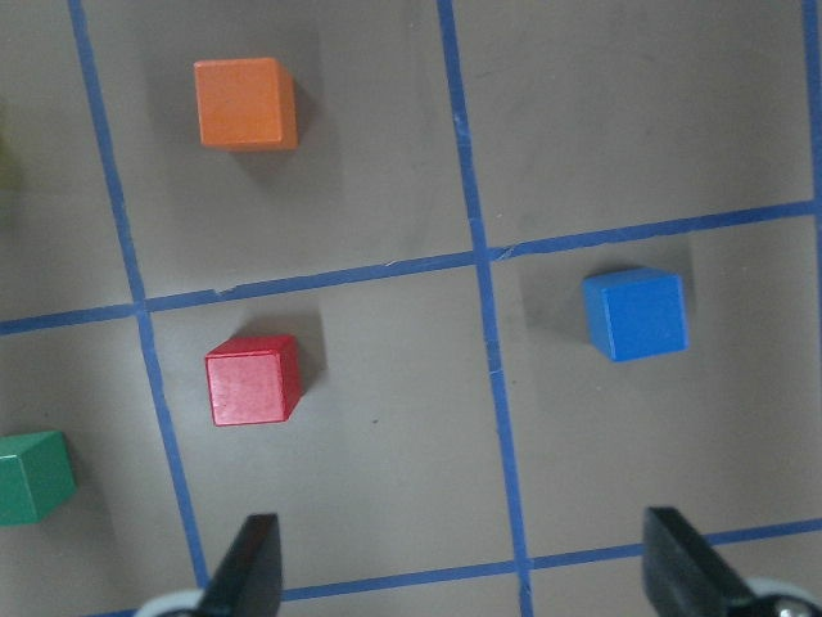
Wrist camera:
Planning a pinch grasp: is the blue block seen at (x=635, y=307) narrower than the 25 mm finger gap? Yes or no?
No
